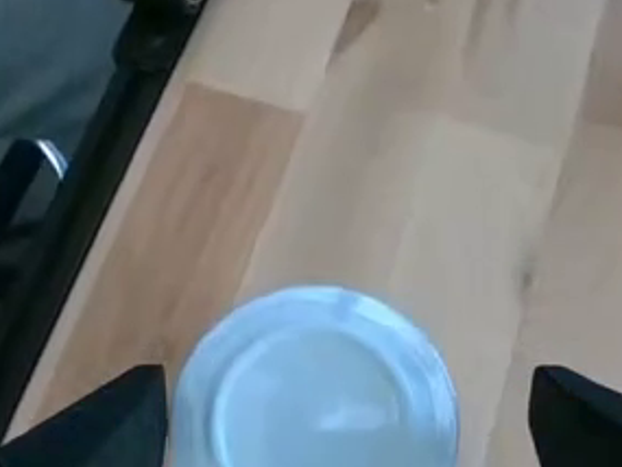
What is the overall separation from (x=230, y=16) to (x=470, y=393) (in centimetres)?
16.3

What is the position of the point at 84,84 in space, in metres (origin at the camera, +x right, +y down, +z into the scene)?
(-0.086, -0.056, 0.266)

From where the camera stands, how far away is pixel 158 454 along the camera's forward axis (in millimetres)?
98

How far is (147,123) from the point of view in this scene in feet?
0.836

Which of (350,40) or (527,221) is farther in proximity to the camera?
(350,40)

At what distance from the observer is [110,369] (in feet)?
0.726

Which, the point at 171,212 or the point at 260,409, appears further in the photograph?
the point at 171,212

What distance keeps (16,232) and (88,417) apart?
7.63 inches

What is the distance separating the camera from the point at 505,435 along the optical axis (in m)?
0.207

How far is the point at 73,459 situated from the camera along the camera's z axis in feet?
0.233

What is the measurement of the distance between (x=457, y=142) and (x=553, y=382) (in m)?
0.156

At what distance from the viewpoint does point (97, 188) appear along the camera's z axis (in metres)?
0.246

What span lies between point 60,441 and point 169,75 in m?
0.205

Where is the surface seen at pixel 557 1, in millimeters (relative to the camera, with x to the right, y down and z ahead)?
(89, -84, 264)

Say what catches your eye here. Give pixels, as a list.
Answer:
- white-lidded spice jar [317,430]

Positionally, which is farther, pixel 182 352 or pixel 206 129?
pixel 206 129

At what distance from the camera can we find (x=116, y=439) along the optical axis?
0.261 ft

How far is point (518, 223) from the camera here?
232mm
